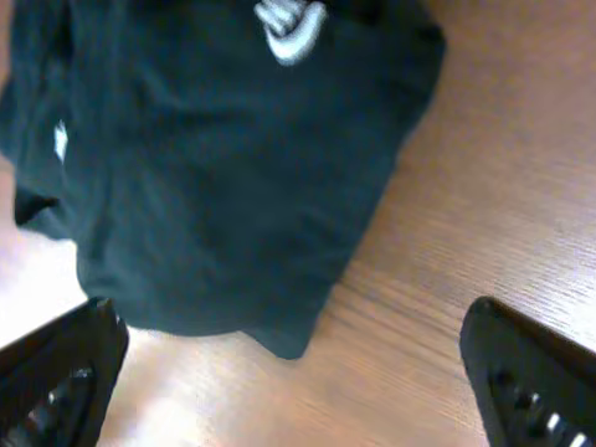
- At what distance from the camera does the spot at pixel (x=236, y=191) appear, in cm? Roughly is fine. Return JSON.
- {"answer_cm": 18}
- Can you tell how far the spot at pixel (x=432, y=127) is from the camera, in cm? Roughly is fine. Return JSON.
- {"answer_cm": 16}
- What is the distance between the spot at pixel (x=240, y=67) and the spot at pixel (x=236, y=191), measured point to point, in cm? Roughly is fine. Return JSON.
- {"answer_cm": 5}
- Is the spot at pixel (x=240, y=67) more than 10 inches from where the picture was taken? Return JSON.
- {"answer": false}
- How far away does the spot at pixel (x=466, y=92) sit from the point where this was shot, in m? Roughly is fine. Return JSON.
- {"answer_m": 0.15}
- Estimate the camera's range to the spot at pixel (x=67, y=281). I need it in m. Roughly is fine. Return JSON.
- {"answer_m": 0.32}
